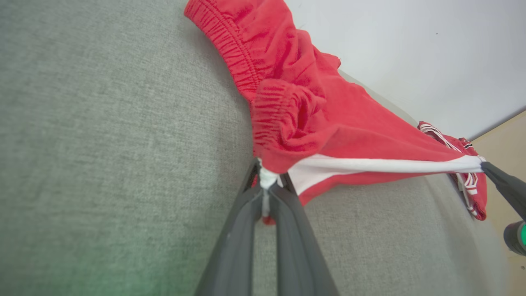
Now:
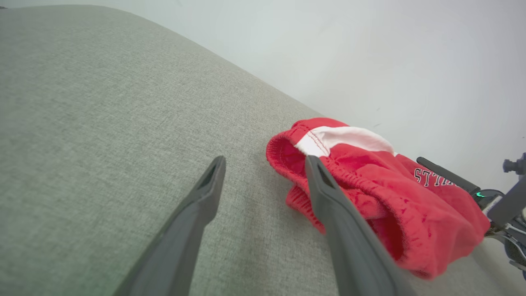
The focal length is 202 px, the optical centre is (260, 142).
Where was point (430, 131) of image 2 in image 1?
[344, 31]
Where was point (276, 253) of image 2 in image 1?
[76, 87]
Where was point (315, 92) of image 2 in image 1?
out of view
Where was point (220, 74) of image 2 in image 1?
out of view
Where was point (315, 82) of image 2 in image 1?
out of view
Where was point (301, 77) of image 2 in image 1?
out of view
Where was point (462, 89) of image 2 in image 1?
out of view
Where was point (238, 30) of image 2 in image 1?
out of view
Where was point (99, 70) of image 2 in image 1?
out of view
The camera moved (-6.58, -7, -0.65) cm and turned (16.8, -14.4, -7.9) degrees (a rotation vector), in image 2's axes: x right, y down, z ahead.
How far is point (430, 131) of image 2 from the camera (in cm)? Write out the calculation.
Match in image 1: (344, 31)
Lens distortion: too large to triangulate
Estimated depth ≈ 50.6 cm
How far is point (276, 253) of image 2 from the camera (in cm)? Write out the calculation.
Match in image 1: (76, 87)
Lens distortion: too large to triangulate
Estimated depth ≈ 11.8 cm
